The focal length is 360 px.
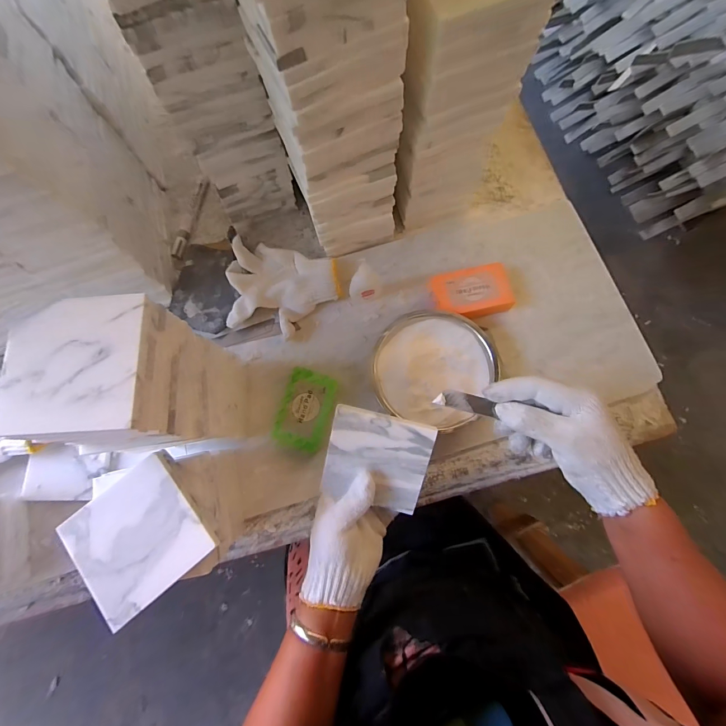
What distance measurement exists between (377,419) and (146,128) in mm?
579

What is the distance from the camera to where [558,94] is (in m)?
1.43

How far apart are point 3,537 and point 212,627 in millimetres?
1002

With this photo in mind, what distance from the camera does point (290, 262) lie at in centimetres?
50.0

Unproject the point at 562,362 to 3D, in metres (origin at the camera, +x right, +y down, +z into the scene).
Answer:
(0.257, -0.001, 0.459)

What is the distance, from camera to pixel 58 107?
364mm

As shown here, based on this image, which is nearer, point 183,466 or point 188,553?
point 188,553

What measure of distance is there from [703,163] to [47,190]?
5.191 ft

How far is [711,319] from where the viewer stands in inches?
54.44

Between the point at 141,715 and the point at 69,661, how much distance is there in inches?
11.21

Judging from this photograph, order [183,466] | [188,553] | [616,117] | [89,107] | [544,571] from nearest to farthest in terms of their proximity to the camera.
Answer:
[188,553] < [183,466] < [89,107] < [544,571] < [616,117]

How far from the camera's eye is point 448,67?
0.30m

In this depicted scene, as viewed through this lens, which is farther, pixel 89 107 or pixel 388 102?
pixel 89 107

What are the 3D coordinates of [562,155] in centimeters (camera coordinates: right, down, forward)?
(84.8, -87.9, 150.8)

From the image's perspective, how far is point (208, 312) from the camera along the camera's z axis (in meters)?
0.49

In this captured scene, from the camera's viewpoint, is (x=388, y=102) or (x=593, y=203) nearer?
(x=388, y=102)

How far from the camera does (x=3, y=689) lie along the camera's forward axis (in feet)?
3.74

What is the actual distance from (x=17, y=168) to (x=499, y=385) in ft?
1.50

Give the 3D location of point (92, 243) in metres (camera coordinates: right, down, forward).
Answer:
(-0.290, -0.128, 0.382)

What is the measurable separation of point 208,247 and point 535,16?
1.536ft

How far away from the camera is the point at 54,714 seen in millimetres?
1102

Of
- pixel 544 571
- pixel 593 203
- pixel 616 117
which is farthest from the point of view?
pixel 593 203

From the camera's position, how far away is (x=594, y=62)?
1272 mm
